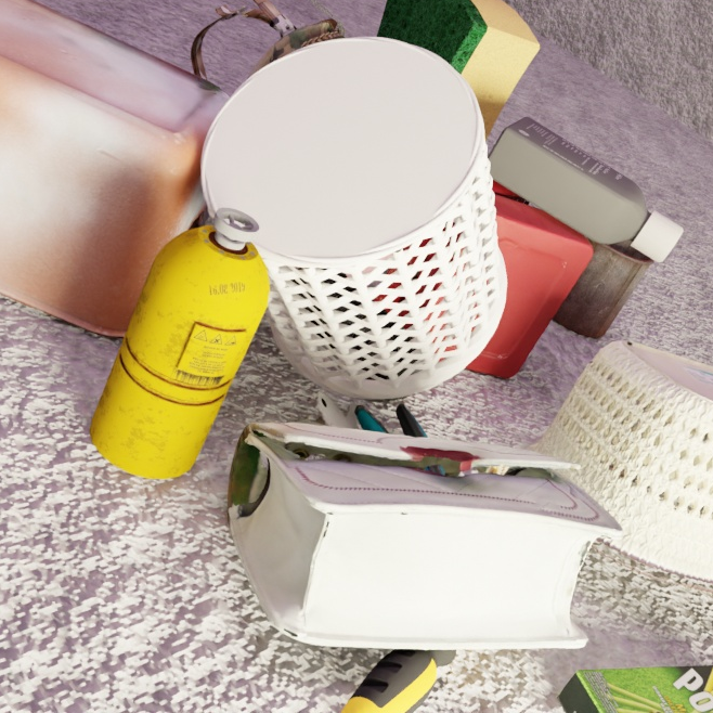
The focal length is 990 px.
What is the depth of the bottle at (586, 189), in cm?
87.0
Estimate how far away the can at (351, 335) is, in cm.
80.8
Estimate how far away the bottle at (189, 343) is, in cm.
58.4
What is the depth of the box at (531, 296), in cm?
88.3
